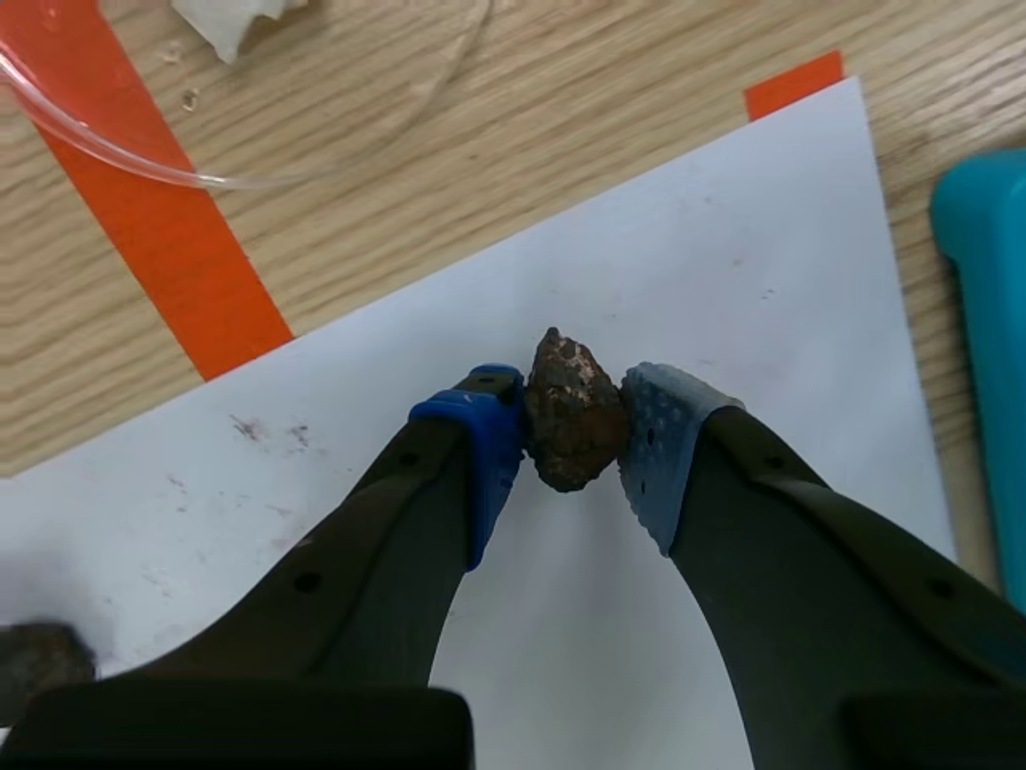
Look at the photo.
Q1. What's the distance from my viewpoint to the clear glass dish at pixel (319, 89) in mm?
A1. 109 mm

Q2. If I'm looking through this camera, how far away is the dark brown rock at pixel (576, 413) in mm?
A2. 130 mm

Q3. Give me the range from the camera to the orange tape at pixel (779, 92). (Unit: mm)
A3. 117 mm

